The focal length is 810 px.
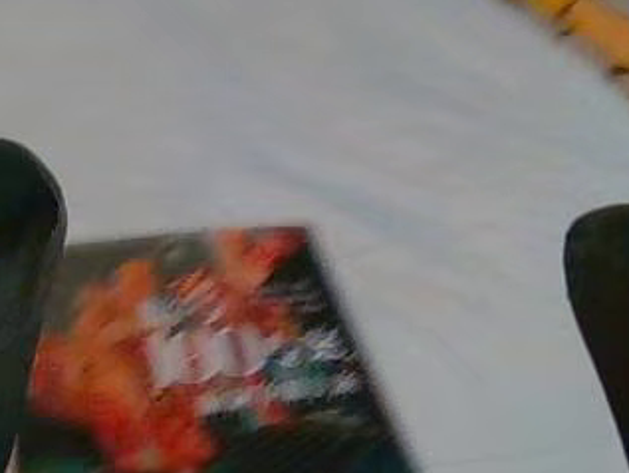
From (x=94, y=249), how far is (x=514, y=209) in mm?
242

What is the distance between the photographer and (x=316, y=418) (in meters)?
0.33

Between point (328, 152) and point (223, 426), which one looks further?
point (328, 152)

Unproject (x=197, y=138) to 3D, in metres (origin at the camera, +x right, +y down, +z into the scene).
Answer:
(-0.068, -0.057, 0.459)

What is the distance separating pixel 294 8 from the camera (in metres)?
0.61

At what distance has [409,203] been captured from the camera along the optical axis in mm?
456

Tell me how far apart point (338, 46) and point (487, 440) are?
0.33m

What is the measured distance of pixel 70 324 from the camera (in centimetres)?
33.3

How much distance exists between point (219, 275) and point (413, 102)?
0.23m

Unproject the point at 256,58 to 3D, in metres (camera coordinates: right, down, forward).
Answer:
(-0.039, -0.121, 0.542)

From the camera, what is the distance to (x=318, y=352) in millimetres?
352

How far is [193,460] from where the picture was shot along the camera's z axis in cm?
30.1

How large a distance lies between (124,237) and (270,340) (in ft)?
0.28

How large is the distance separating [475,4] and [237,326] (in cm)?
43.7

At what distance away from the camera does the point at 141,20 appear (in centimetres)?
54.7

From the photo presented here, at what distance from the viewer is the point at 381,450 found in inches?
12.80

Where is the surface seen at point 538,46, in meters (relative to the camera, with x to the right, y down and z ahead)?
(0.177, -0.150, 0.641)

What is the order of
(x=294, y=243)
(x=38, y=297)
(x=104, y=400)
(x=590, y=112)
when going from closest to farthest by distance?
(x=38, y=297) < (x=104, y=400) < (x=294, y=243) < (x=590, y=112)

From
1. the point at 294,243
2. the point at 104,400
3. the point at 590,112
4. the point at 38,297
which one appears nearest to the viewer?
the point at 38,297

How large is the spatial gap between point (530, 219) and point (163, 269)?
0.720 feet

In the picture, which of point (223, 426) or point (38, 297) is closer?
point (38, 297)

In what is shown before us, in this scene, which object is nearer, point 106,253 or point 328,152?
point 106,253

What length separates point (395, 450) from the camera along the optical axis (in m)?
0.33
